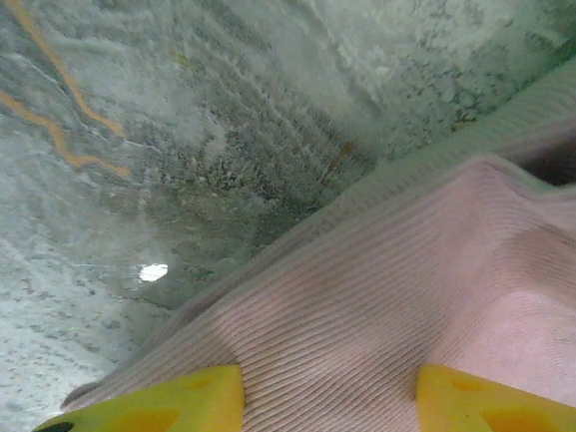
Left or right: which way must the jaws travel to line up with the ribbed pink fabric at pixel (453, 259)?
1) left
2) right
2) right
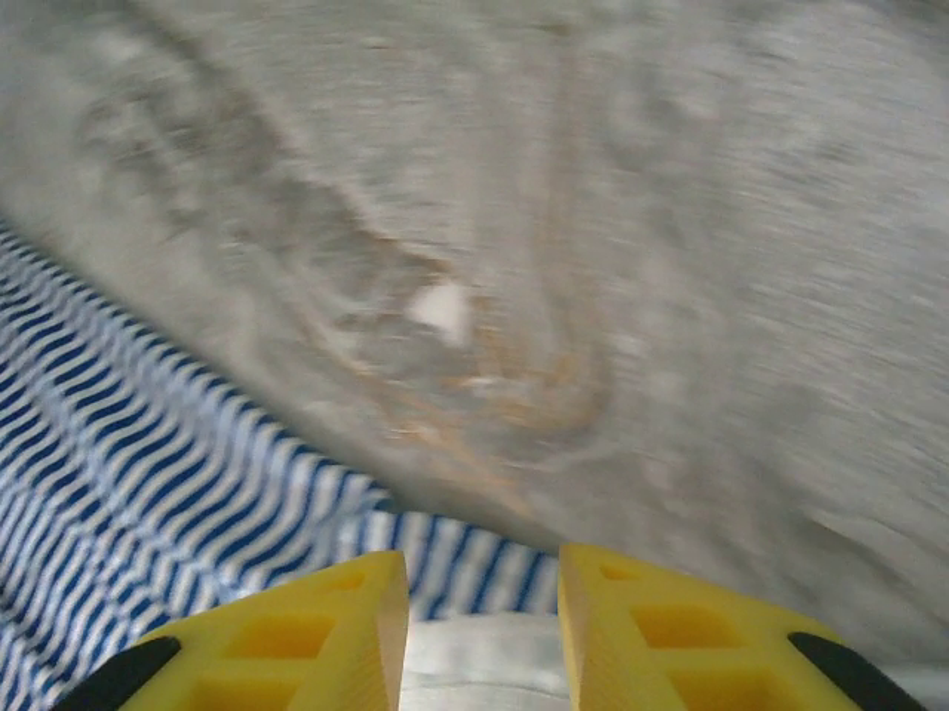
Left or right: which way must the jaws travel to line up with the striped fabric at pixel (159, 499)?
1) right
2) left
2) left
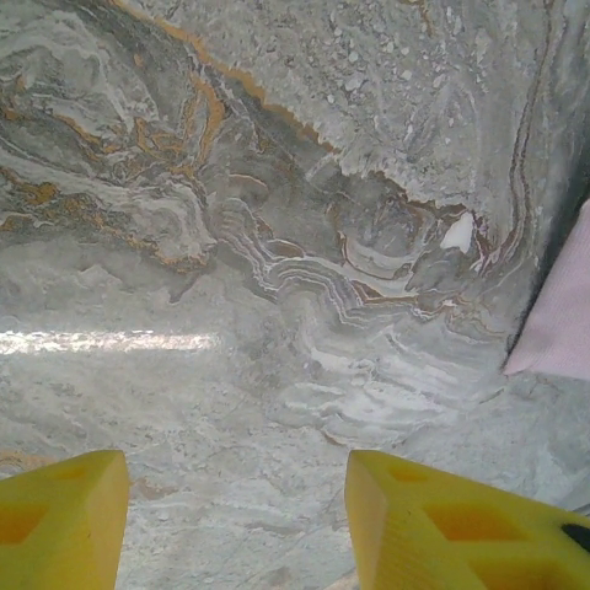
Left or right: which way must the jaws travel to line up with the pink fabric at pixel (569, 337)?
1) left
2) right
2) right
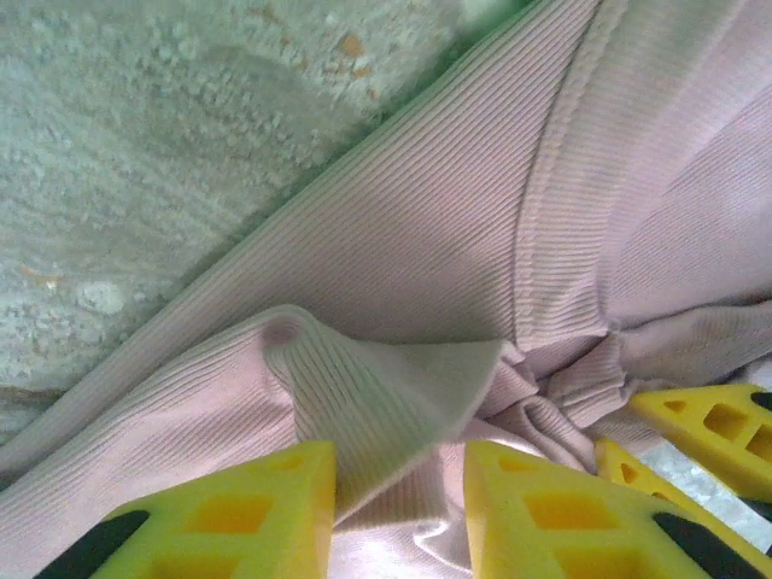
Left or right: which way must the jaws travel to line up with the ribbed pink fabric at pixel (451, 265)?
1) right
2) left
1) right
